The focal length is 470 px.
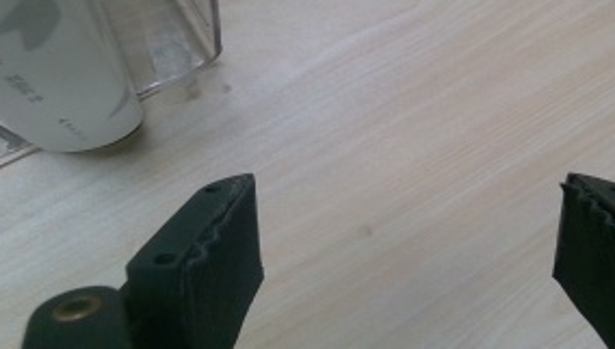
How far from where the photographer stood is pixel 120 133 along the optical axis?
182mm

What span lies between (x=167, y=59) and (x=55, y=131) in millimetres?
60

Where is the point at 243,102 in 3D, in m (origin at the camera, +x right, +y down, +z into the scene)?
(-0.026, -0.030, 0.205)

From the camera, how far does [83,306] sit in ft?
0.22

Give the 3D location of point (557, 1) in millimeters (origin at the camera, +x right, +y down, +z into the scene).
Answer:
(133, -93, 235)

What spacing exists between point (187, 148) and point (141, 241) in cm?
4.1

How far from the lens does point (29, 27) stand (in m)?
0.10

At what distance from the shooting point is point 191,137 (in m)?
0.20

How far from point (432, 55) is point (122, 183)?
0.484 feet

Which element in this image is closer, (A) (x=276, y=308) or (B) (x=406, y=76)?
(A) (x=276, y=308)

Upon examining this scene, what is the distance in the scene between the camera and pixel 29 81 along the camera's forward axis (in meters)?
0.12

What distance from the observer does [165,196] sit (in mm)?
196

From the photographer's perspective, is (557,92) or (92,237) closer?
(92,237)

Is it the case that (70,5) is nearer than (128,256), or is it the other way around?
(70,5)

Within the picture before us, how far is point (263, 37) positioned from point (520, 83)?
12.8 centimetres

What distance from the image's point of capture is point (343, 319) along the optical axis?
19.7 centimetres

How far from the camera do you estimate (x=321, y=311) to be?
197mm
